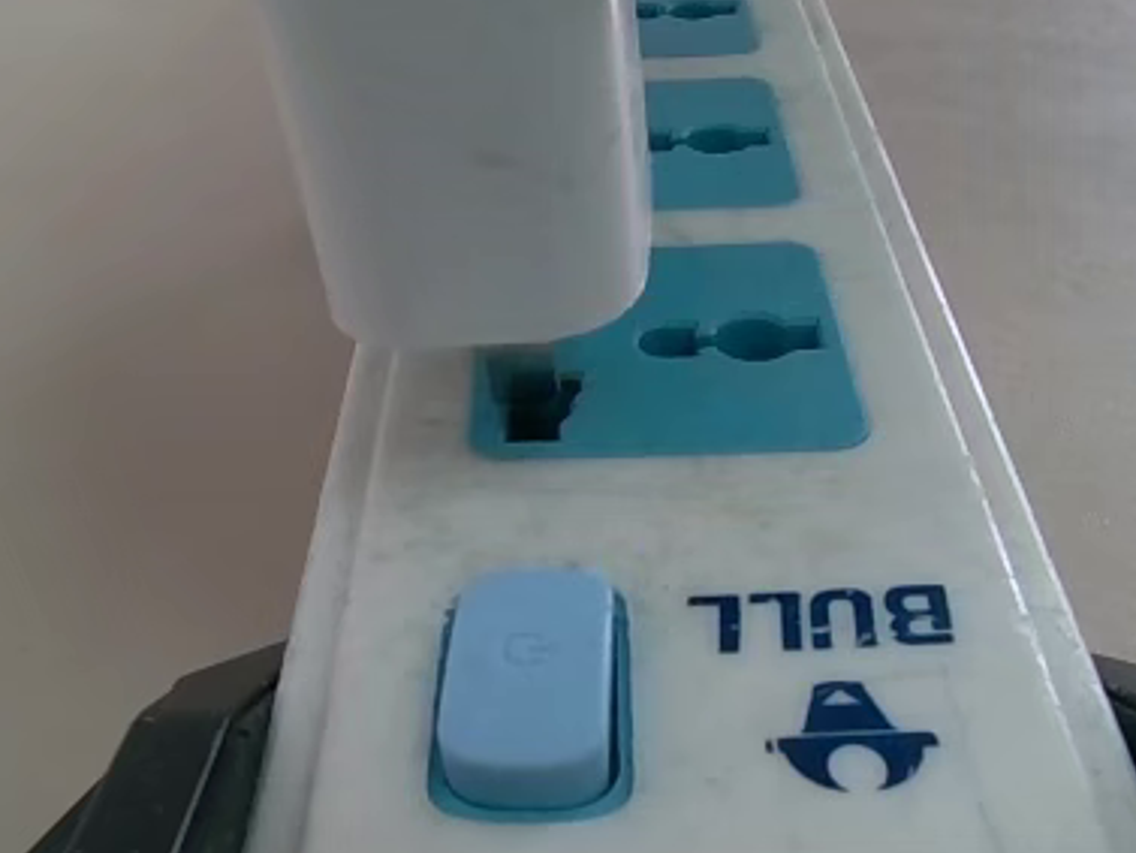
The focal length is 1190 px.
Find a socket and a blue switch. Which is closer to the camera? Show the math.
Socket: pixel (661, 351), depth ≈ 10.9 cm
Blue switch: pixel (528, 691), depth ≈ 7.5 cm
Compare the depths: 7.5 < 10.9
Closer: blue switch
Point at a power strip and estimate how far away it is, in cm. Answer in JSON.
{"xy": [667, 616], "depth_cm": 8.3}
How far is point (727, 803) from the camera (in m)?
0.073
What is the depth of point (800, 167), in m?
0.130
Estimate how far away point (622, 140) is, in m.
0.074
